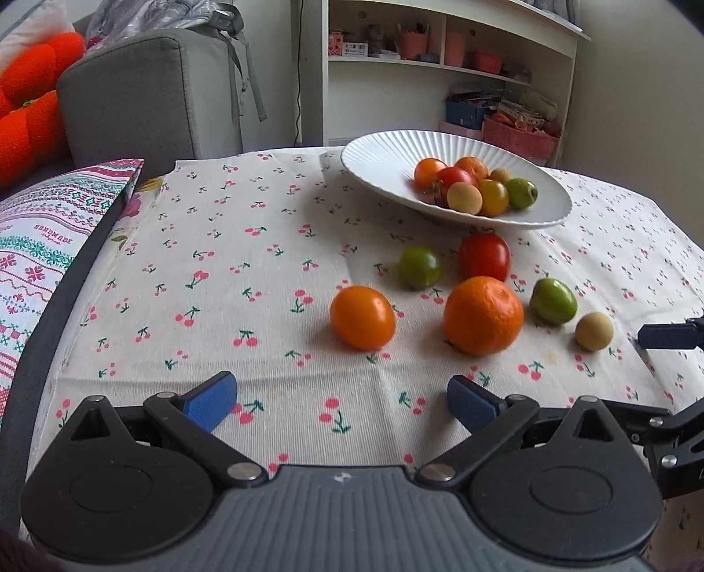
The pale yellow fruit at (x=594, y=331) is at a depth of 154mm.
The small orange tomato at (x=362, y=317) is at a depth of 155mm.
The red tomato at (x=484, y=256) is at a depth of 189mm.
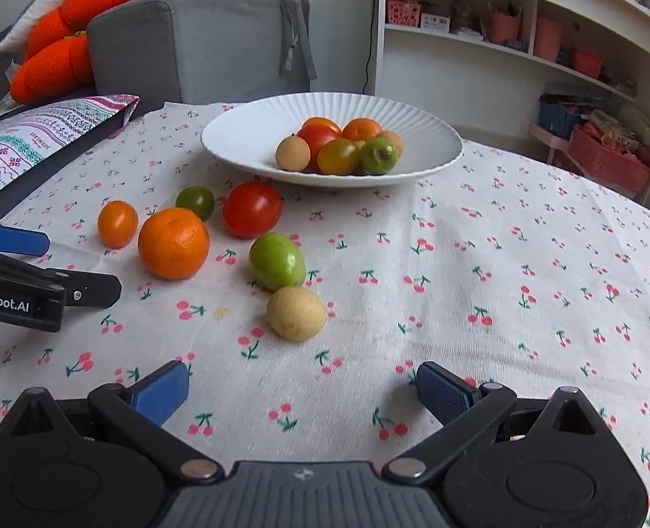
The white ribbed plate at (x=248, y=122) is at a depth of 302mm.
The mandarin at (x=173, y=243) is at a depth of 172mm.
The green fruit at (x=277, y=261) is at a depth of 174mm.
